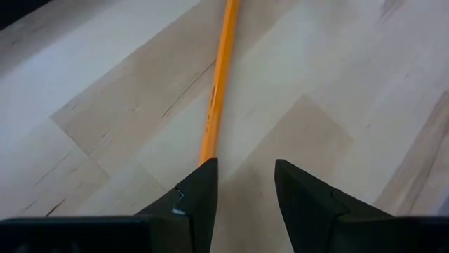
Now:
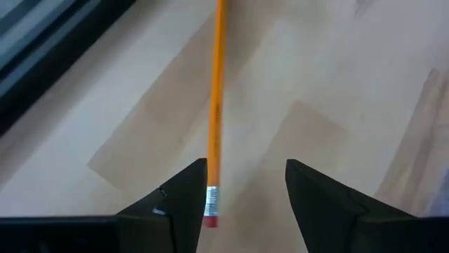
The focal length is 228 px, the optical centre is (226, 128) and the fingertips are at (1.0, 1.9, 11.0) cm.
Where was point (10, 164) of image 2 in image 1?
out of view
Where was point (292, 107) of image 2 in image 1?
[297, 102]
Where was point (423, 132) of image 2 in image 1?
[427, 152]
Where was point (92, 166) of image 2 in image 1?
[57, 120]
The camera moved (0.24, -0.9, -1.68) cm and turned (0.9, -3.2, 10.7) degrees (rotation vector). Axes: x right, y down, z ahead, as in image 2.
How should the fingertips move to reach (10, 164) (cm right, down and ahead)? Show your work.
In image 1: out of view, so can't triangulate
Estimated depth: about 13.3 cm
Right of the camera = (x - centre x) * depth / focal length = (10 - 226) * 13.3 / 228 = -12.6 cm
Down from the camera = (y - centre y) * depth / focal length = (164 - 128) * 13.3 / 228 = 2.1 cm
Offset = (right, down, depth) - fingertips = (-12.6, 2.1, 13.3) - (1.0, 1.9, 11.0) = (-13.6, 0.2, 2.3) cm
Between the fingers? no
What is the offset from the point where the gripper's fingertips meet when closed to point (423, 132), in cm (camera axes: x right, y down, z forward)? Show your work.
In image 1: (427, 152)
Lens distortion: small
Without the rotation = (427, 152) rotated by (-0.9, 3.2, -10.7) degrees = (452, 116)
Parallax in x = 452 - 423 = 29 px
Pixels from centre = 452 - 226 = 226 px
Depth = (focal length * move right - pixels from centre * move ahead) / parallax = (228 * 0.24 - 226 * (-1.68)) / 29 = (54.72 - (-379.68)) / 29 = 434.4 / 29 = 15.0 cm
Right of the camera: about 13.2 cm
Down from the camera: about 0.2 cm
Offset = (right, down, depth) - fingertips = (13.2, 0.2, 15.0) - (1.0, 1.9, 11.0) = (12.2, -1.7, 4.0) cm
Between the fingers? no
